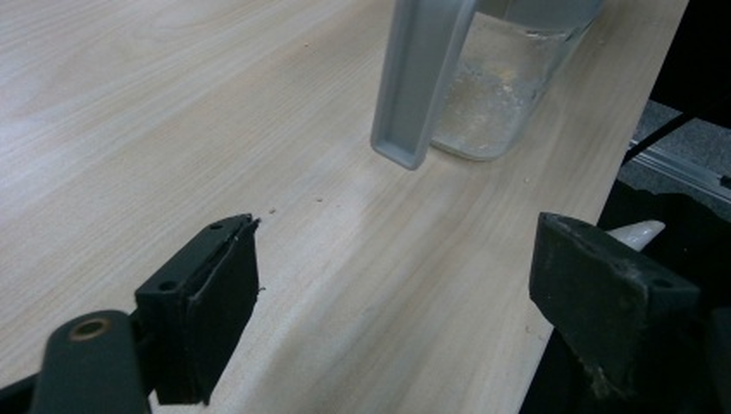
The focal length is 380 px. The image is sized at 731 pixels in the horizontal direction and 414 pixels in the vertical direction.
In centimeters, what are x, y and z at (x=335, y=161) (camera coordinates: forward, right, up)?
(17.4, -1.4, 2.1)

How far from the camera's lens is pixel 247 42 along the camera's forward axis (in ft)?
0.725

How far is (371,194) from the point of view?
16.6 centimetres

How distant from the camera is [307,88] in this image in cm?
20.2

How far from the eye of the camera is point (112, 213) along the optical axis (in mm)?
148

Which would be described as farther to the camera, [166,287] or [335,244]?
[335,244]

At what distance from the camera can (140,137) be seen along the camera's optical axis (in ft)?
0.561

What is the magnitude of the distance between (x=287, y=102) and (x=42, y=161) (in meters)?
0.109

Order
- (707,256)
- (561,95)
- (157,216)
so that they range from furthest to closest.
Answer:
(707,256)
(561,95)
(157,216)

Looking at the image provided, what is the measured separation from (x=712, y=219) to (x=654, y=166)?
2.747 feet

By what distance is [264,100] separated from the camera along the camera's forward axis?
0.193 m

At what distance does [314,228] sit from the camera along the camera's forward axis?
153 mm

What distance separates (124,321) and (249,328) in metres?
0.071

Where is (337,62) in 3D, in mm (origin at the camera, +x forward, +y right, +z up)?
(218, -17, 84)

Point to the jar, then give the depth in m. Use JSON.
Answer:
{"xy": [499, 95], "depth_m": 0.151}

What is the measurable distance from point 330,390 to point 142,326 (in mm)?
73

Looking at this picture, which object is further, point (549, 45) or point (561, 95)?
point (561, 95)

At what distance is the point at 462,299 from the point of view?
0.141 m
